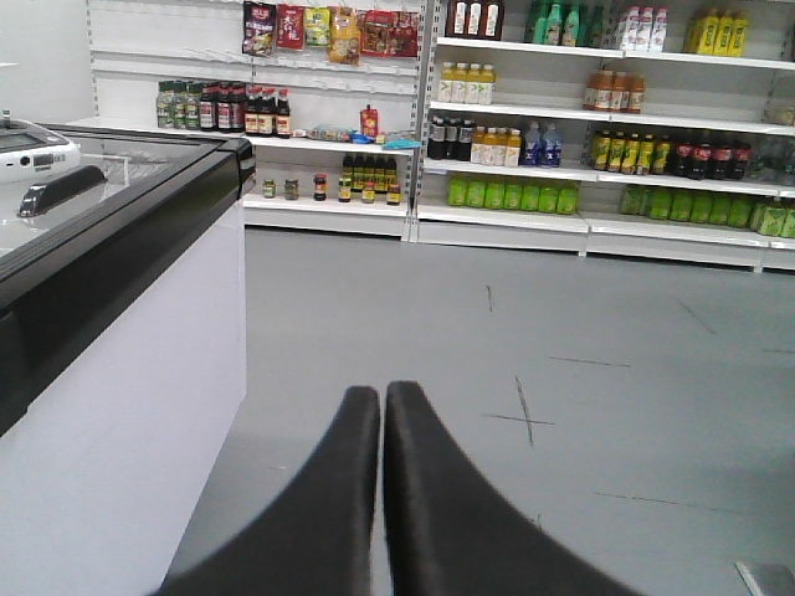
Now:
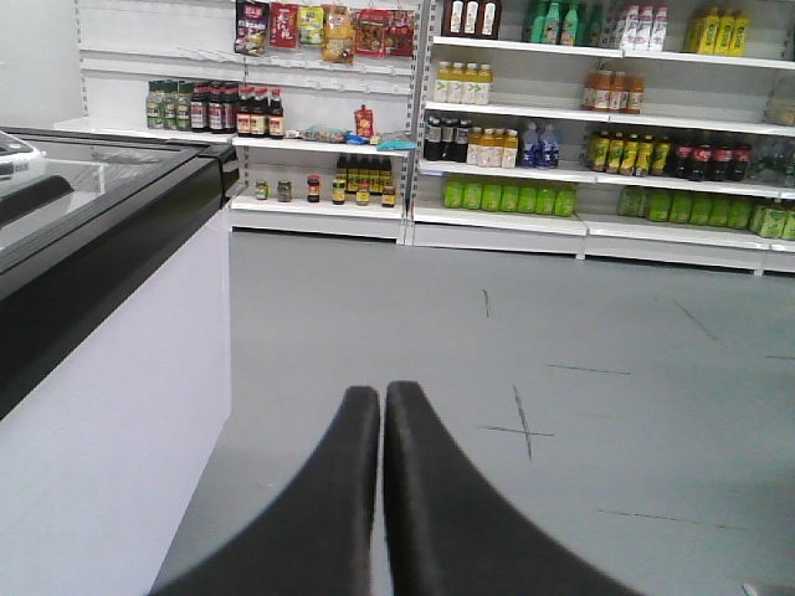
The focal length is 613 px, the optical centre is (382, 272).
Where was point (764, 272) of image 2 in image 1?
[763, 269]
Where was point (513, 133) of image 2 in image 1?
[516, 132]
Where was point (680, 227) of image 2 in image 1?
[680, 225]
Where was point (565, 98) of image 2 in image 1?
[567, 98]
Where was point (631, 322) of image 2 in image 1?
[631, 317]
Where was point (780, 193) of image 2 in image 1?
[779, 191]
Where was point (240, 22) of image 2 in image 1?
[248, 24]
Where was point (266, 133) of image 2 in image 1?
[273, 132]
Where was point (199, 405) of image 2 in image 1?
[217, 385]
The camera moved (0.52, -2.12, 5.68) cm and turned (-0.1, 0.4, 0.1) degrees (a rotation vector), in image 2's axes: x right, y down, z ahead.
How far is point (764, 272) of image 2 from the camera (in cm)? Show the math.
In image 1: (763, 269)
Lens distortion: small
Corrected for the turn = (763, 269) rotated by (0.1, -0.4, -0.1) degrees = (757, 267)
Shift in x = 757 - 764 = -7 px, too small to triangulate
Estimated depth ≈ 311.1 cm
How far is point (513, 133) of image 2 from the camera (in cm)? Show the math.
In image 1: (516, 132)
Lens distortion: small
Corrected for the turn = (516, 132) rotated by (0.1, -0.4, -0.1) degrees = (511, 131)
Shift in x = 511 - 513 = -2 px, too small to triangulate
Estimated depth ≈ 302.7 cm
